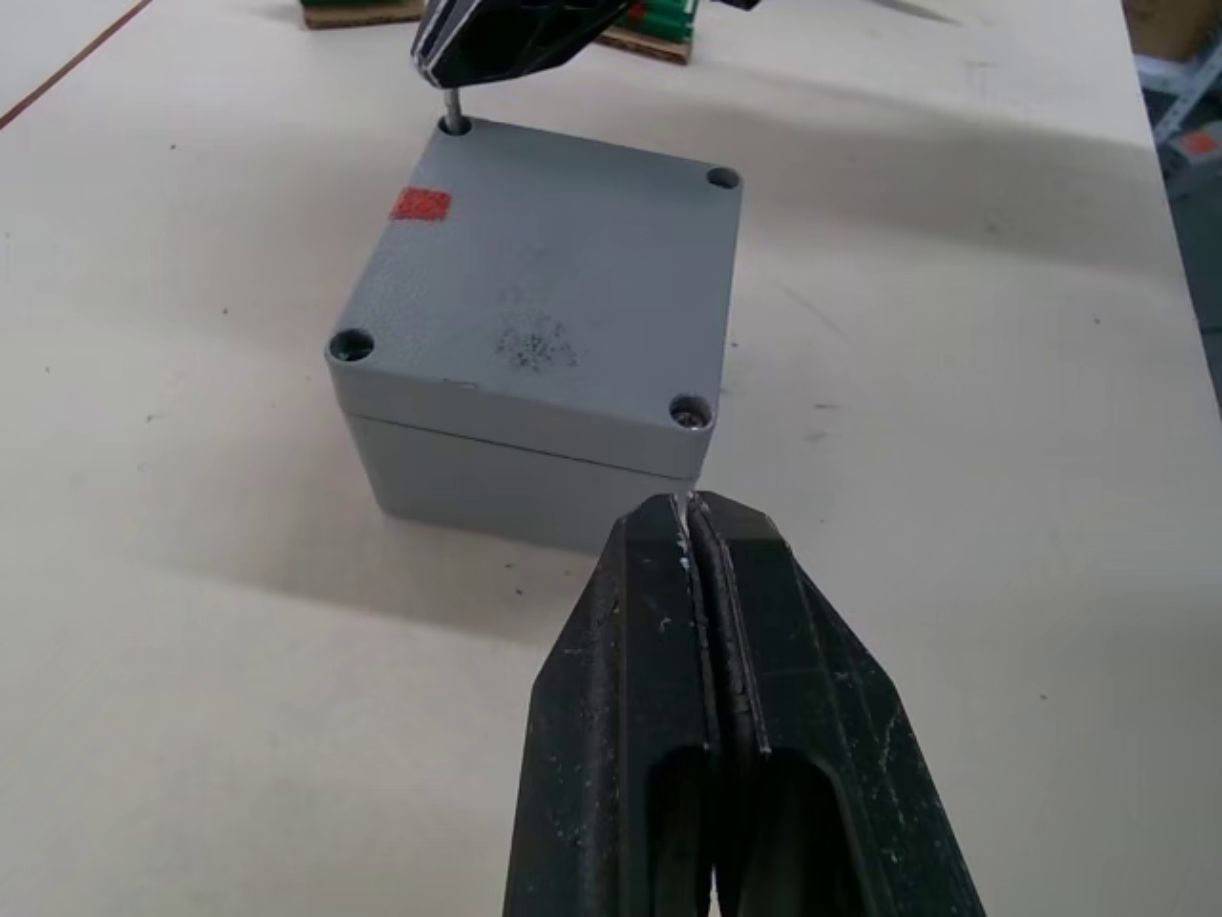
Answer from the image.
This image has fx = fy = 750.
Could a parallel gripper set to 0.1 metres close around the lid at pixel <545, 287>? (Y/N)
Y.
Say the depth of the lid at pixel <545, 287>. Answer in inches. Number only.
5.8
